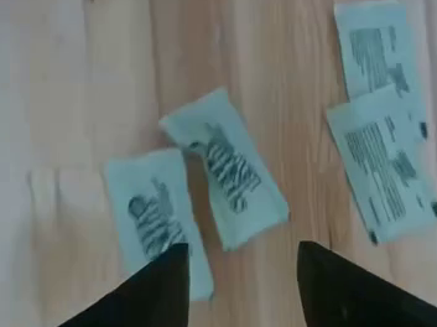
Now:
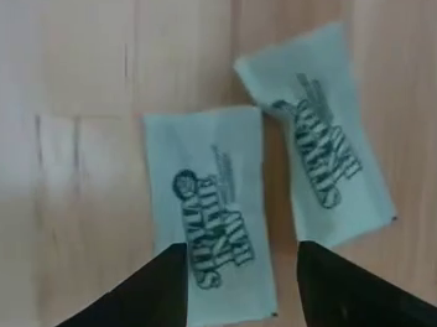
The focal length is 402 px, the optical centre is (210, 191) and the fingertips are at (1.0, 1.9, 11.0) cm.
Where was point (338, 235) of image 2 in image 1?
[250, 231]
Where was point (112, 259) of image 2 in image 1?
[90, 264]
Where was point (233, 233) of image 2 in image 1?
[175, 237]
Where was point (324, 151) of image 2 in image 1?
[230, 173]
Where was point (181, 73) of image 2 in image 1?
[125, 132]
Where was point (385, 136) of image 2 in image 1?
[274, 157]
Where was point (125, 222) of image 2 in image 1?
[97, 237]
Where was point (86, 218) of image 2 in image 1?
[68, 237]
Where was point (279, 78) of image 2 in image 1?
[192, 127]
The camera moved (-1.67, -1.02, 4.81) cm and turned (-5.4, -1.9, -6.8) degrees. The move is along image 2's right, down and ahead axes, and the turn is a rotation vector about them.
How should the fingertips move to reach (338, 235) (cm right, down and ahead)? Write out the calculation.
Match in image 1: (250, 231)
Lens distortion: small
With the camera's turn undone = (250, 231) rotated by (5.4, 1.9, 6.8) degrees = (260, 198)
Shift in x = 260 - 338 = -78 px
Pixels from centre = 260 - 210 = 50 px
Depth = (focal length * move right - pixels from centre * move ahead) / shift = (402 * (-1.67) - 50 * 4.81) / (-78) = (-671.34 - 240.5) / (-78) = -911.84 / (-78) = 11.7 cm
Right of the camera = (x - centre x) * depth / focal length = (338 - 210) * 11.7 / 402 = 3.7 cm
Down from the camera = (y - centre y) * depth / focal length = (235 - 191) * 11.7 / 402 = 1.3 cm
From the fingertips = (right, down, depth) - fingertips = (3.7, 1.3, 11.7) - (1.0, 1.9, 11.0) = (2.7, -0.6, 0.7) cm
Is that point where the fingertips would close? maybe
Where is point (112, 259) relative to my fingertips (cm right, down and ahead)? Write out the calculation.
Match in image 1: (90, 264)
Lens distortion: small
With the camera's turn undone = (90, 264) rotated by (5.4, 1.9, 6.8) degrees = (100, 211)
Shift in y = 211 - 259 = -48 px
Pixels from centre = 211 - 191 = 20 px
Depth = (focal length * move down - pixels from centre * move ahead) / shift = (402 * (-1.02) - 20 * 4.81) / (-48) = (-410.04 - 96.2) / (-48) = -506.24 / (-48) = 10.5 cm
Right of the camera = (x - centre x) * depth / focal length = (112 - 210) * 10.5 / 402 = -2.6 cm
Down from the camera = (y - centre y) * depth / focal length = (259 - 191) * 10.5 / 402 = 1.8 cm
From the fingertips = (right, down, depth) - fingertips = (-2.6, 1.8, 10.5) - (1.0, 1.9, 11.0) = (-3.6, -0.1, -0.5) cm
Is that point where the fingertips would close? maybe
